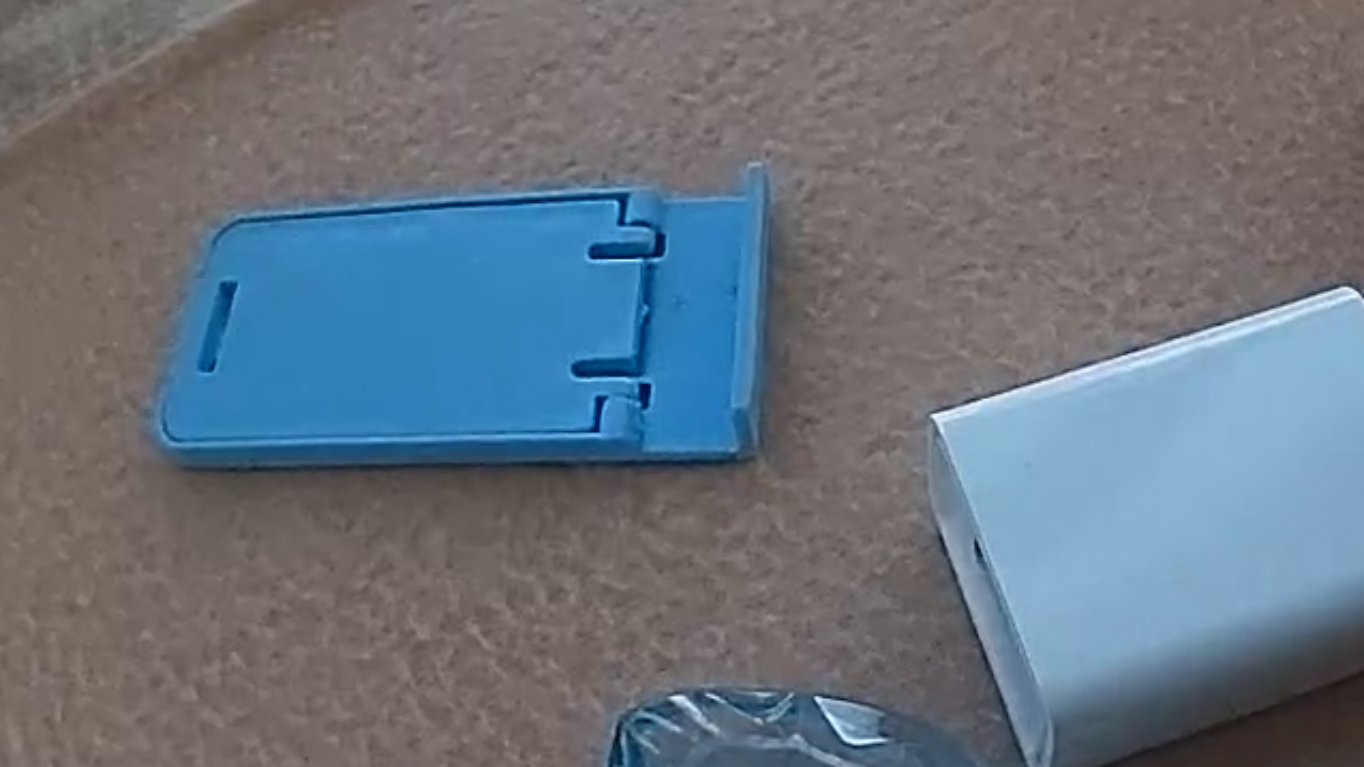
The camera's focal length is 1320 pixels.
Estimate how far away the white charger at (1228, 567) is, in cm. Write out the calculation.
Actual size ≈ 3.5 cm
Edges: (1150, 348), (1277, 703)
Size in pixels = √((1277 − 1150)² + (703 − 348)²) = 377 px
Distance from the camera = focal length × actual size / size in pixels = 1320 × 3.5 / 377 = 12.3 cm
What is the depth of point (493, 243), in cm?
15.5
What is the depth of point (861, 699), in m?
0.130
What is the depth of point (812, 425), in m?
0.145
